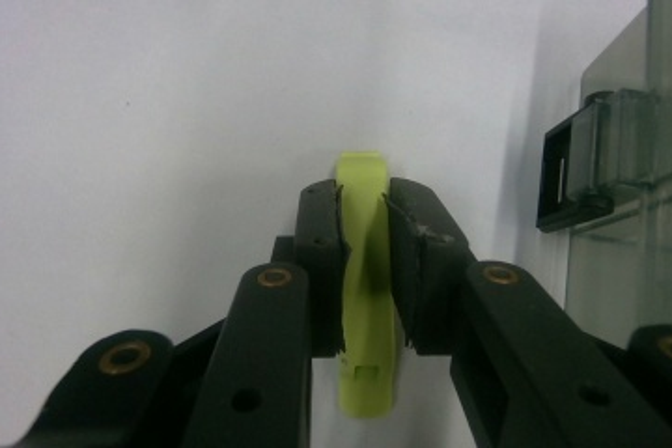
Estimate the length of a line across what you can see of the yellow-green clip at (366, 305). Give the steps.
Physical size ~ 6.2 cm
Edge pixels: (364, 151), (368, 416)
Size in the image = sqrt((368 - 364)**2 + (416 - 151)**2) = 265 px
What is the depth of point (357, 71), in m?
0.119
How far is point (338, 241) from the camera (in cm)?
7.5
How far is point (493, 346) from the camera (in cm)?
6.1
